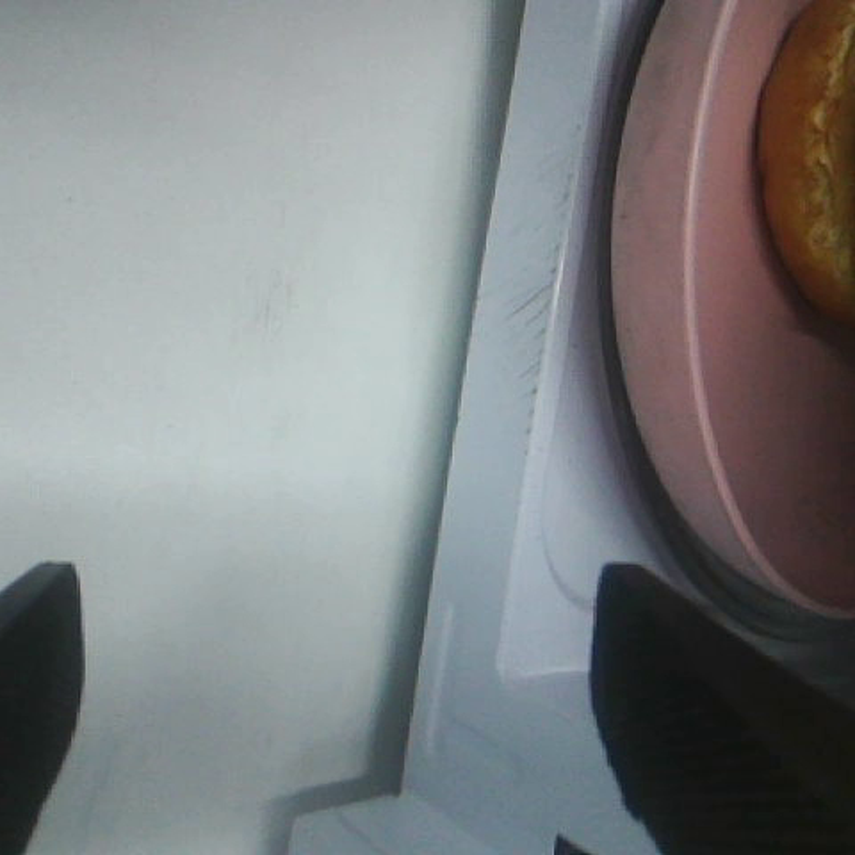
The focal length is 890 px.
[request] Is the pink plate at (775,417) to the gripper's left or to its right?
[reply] Right
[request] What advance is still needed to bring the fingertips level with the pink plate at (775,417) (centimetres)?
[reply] 14.1 centimetres
